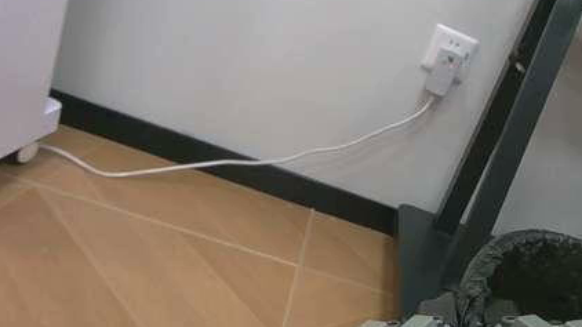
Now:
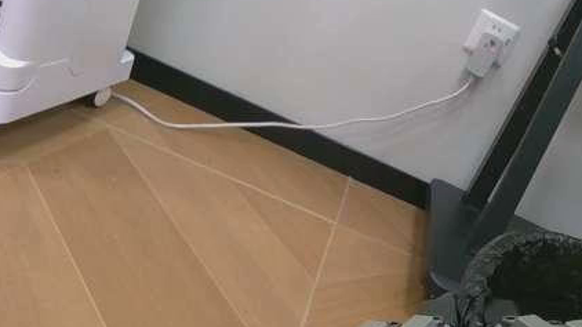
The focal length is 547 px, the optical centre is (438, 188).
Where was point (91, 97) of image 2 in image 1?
[15, 154]
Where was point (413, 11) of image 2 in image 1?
[364, 31]
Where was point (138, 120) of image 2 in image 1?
[72, 173]
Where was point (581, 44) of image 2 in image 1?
[545, 57]
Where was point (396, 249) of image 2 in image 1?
[366, 286]
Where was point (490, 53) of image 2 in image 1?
[449, 70]
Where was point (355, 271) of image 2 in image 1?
[322, 320]
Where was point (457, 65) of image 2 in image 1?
[415, 85]
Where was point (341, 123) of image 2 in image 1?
[297, 154]
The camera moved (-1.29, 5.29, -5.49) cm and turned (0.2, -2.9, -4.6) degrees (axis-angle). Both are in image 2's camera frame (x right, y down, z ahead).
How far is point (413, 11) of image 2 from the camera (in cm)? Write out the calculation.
Match in image 1: (364, 31)
Lens distortion: small
Corrected for the turn = (364, 31) rotated by (-0.2, 2.9, 4.6) degrees = (405, 30)
Shift in y = 30 - 11 = 19 px
Pixels from centre = 30 - 188 = -158 px
Depth = (focal length * move down - pixels from centre * move ahead) / shift = (547 * 5.29 - (-158) * (-5.49)) / 19 = (2893.63 - 867.42) / 19 = 2026.21 / 19 = 106.6 cm
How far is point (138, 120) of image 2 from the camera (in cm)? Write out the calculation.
Match in image 1: (72, 173)
Lens distortion: small
Corrected for the turn = (72, 173) rotated by (-0.2, 2.9, 4.6) degrees = (113, 148)
Shift in y = 148 - 120 = 28 px
Pixels from centre = 148 - 188 = -40 px
Depth = (focal length * move down - pixels from centre * move ahead) / shift = (547 * 5.29 - (-40) * (-5.49)) / 28 = (2893.63 - 219.6) / 28 = 2674.03 / 28 = 95.5 cm
